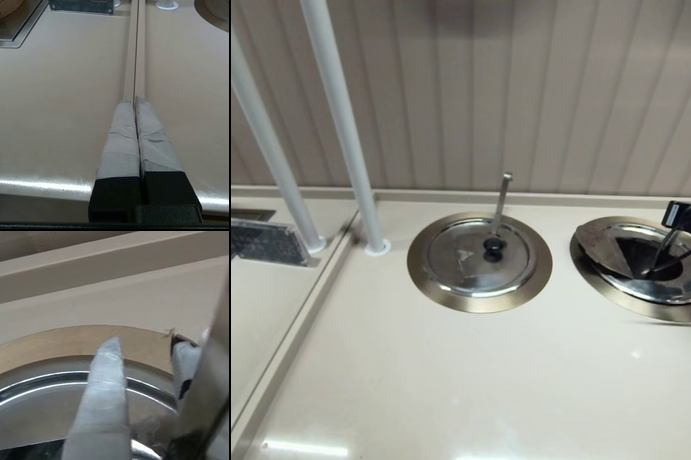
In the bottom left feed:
Q1. Depth check: is the stainless lid at (30, 412) in front of pixel (129, 296) from the camera's point of view? (yes/no)
A1. Yes.

Q2. What distance separates the countertop well at (39, 343) from the stainless lid at (30, 412)?
A2. 4.9 cm

Q3. Depth to the countertop well at (39, 343), please.
A3. About 21.7 cm from the camera.

Q4. Next: pixel (153, 285) or pixel (17, 458), which is closer to the camera?
A4. Pixel (17, 458) is nearer.

Q5. what is distance between pixel (129, 296) and pixel (17, 458)
A5. They're about 13.4 cm apart.

Q6. Could you check which is nearer to the camera, pixel (169, 320) or pixel (48, 442)?
A6. Pixel (48, 442) is closer to the camera.

